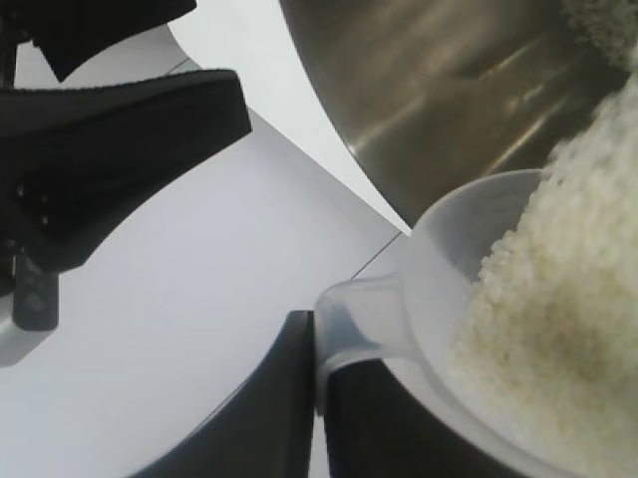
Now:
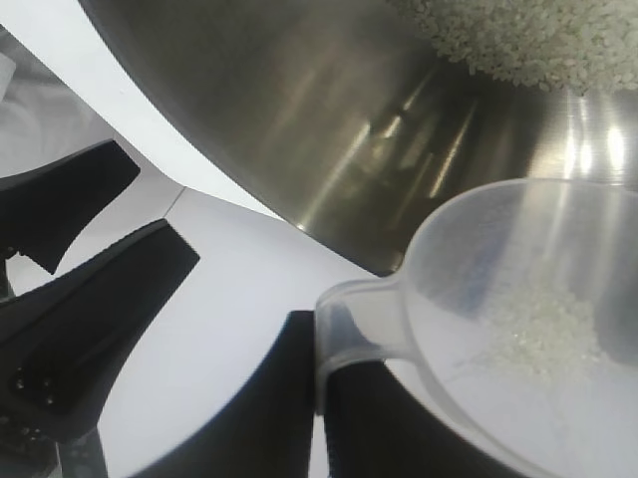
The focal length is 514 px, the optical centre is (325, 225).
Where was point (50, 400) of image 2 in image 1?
[45, 220]
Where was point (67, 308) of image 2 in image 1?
[97, 127]
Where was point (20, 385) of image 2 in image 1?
[20, 192]
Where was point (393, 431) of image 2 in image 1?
on the gripper
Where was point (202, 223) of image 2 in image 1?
hidden
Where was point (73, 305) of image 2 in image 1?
[104, 127]
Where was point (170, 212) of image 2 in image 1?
hidden
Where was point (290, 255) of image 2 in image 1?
[277, 172]
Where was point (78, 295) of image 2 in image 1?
[113, 118]
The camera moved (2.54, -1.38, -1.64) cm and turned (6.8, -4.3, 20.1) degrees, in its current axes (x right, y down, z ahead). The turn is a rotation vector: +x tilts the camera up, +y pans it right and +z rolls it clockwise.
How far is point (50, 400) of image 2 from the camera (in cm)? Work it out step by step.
Same point in image 1: (45, 220)
Lens distortion: small
With the camera's turn undone = (45, 220) rotated by (-6.8, 4.3, -20.1) degrees = (114, 367)
Disparity in x = 114 − 50 = 64 px
Pixels from centre = 114 − 325 = -211 px
Depth = (focal length × move right − pixels from centre × move ahead) ÷ disparity = (514 × 2.54 − (-211) × (-1.64)) ÷ 64 = (1305.56 − 346.04) ÷ 64 = 959.52 ÷ 64 = 15.0 cm
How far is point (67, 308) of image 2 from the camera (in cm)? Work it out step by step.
Same point in image 1: (97, 127)
Lens distortion: small
With the camera's turn undone = (97, 127) rotated by (-6.8, 4.3, -20.1) degrees = (134, 264)
Disparity in x = 134 − 67 = 67 px
Pixels from centre = 134 − 325 = -191 px
Depth = (focal length × move right − pixels from centre × move ahead) ÷ disparity = (514 × 2.54 − (-191) × (-1.64)) ÷ 67 = (1305.56 − 313.24) ÷ 67 = 992.32 ÷ 67 = 14.8 cm
